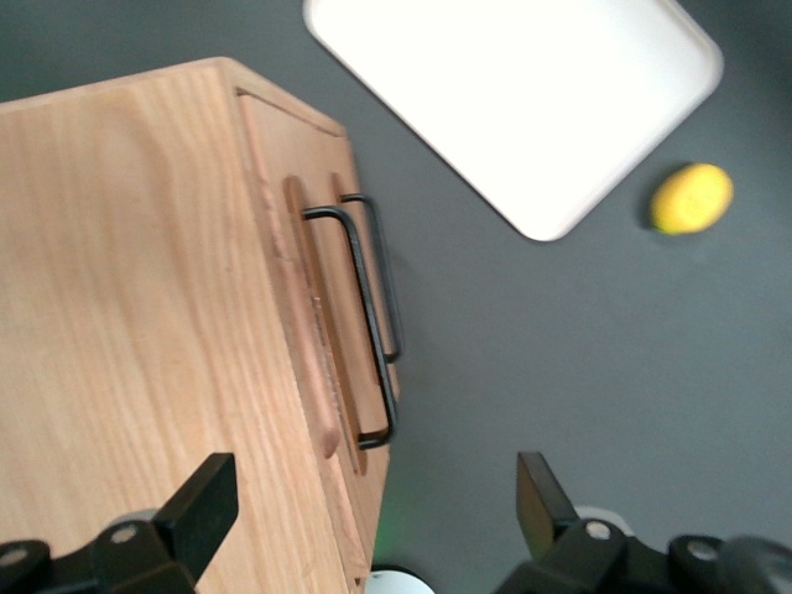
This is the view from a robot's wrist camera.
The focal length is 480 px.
Along the approach direction, how far must the gripper still advance to reach the handle at <378, 438>? In centimetres, please. Answer: Approx. 17.2 centimetres.
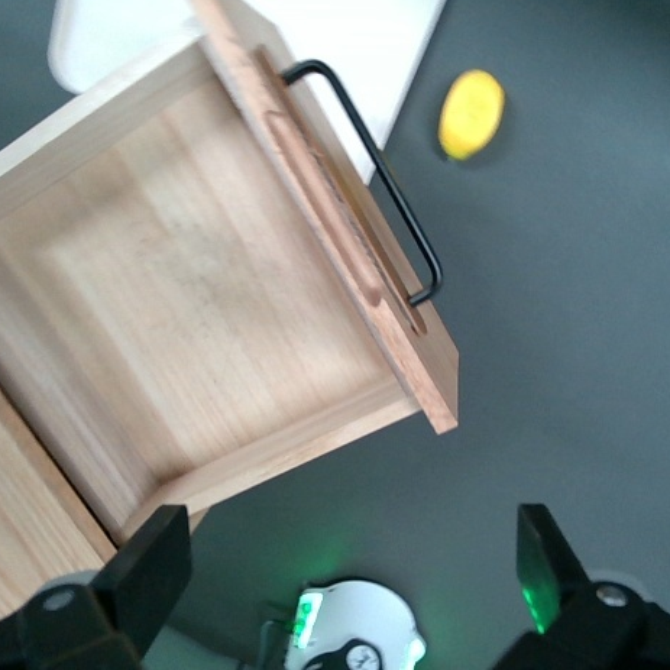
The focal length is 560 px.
Along the approach direction, how far must the gripper still advance to reach the handle at <304, 68>? In centimetres, please. Answer: Approx. 22.1 centimetres.
